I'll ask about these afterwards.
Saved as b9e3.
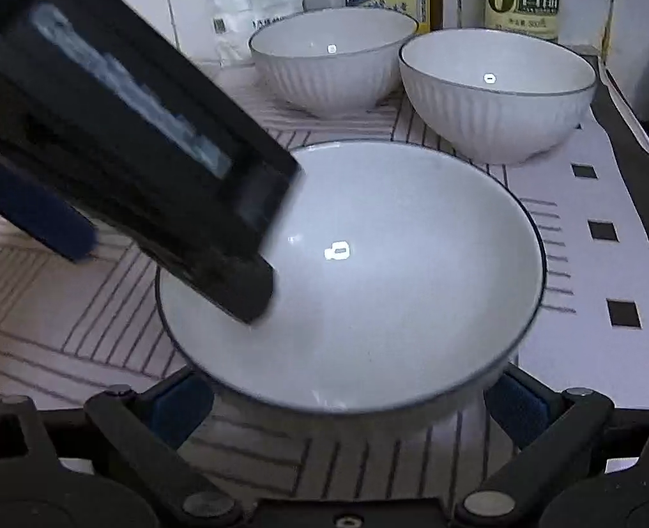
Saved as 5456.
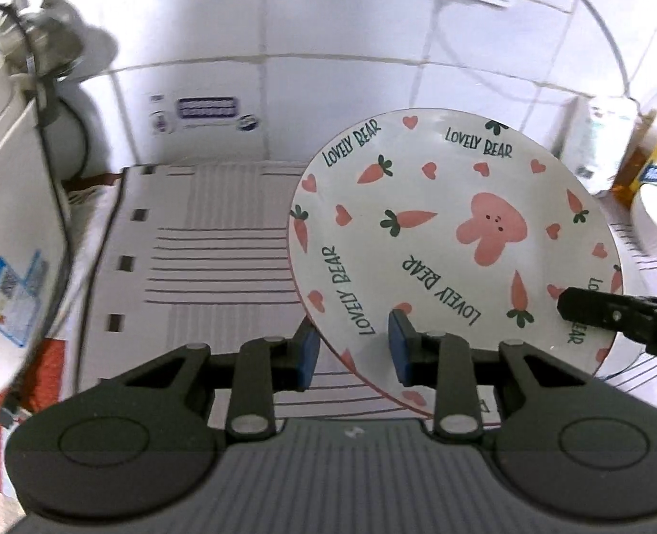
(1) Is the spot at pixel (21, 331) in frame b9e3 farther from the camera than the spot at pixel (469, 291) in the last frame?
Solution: Yes.
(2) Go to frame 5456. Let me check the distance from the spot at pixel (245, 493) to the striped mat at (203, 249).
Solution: 28.3 centimetres.
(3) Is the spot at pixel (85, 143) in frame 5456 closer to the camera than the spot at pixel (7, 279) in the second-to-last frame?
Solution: No.
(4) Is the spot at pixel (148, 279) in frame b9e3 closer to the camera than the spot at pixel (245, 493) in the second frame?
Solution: No.
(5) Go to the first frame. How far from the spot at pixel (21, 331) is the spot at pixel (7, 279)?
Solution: 5.3 centimetres.
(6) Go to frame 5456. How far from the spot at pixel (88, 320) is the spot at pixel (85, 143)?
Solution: 20.4 centimetres.
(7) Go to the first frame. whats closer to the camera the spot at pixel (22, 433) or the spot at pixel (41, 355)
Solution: The spot at pixel (22, 433).
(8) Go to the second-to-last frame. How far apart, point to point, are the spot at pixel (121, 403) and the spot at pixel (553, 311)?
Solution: 17.4 centimetres.
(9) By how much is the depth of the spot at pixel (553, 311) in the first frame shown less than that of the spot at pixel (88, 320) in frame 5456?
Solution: 6.8 centimetres.
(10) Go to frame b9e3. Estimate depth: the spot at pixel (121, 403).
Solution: 8.7 centimetres.
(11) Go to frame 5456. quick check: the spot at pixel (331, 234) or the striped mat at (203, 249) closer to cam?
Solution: The spot at pixel (331, 234).
